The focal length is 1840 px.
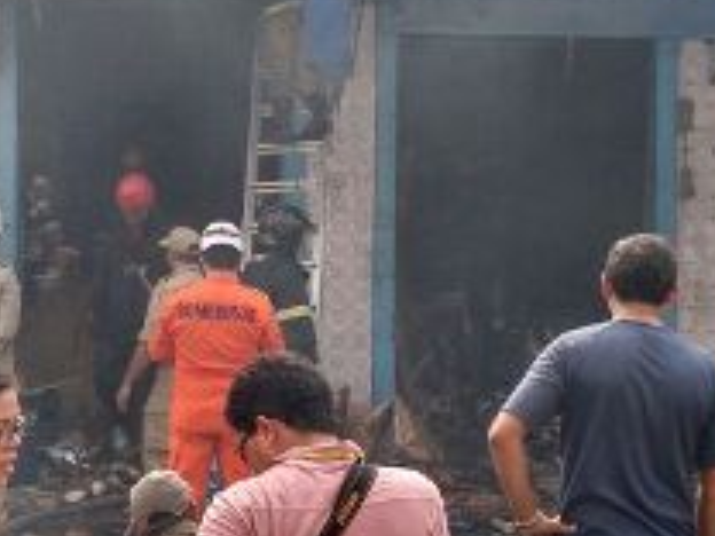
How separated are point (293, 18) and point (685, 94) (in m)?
2.71

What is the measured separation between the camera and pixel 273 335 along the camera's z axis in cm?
902

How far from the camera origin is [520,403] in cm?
534

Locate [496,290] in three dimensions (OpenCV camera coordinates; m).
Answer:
(1.11, 0.18, 14.59)

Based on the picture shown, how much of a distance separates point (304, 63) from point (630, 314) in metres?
7.09

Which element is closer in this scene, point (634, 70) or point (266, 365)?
point (266, 365)

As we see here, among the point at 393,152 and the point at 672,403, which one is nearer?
the point at 672,403

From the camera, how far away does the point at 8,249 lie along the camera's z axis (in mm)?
12247

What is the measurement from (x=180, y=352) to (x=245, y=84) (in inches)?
215

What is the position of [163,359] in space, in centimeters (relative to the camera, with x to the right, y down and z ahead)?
(-96, 45, 914)

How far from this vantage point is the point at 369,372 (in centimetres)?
1235

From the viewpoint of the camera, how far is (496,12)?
12.2 metres

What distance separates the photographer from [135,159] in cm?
1328

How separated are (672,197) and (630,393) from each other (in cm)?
738

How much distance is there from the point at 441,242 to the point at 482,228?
36 cm

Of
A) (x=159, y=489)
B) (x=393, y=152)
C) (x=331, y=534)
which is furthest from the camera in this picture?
(x=393, y=152)

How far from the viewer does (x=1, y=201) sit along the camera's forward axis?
1213cm

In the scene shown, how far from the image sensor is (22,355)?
42.4 ft

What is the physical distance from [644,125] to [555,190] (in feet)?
3.36

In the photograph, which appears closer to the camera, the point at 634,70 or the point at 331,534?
the point at 331,534

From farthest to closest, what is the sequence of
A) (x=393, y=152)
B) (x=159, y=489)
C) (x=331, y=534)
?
(x=393, y=152), (x=159, y=489), (x=331, y=534)

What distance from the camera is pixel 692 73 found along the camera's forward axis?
1247 cm

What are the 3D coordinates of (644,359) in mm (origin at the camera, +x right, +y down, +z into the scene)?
(831, 264, 5325)
